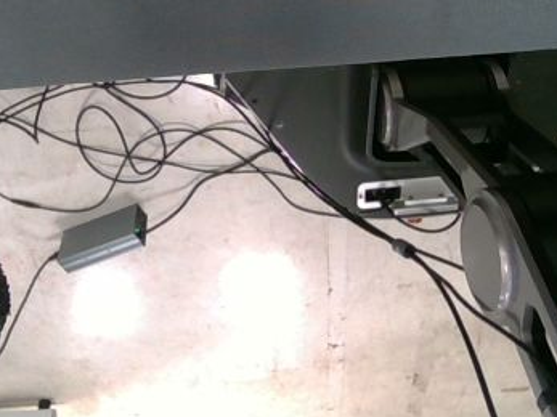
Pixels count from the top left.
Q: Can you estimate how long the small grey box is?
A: 0.22 m
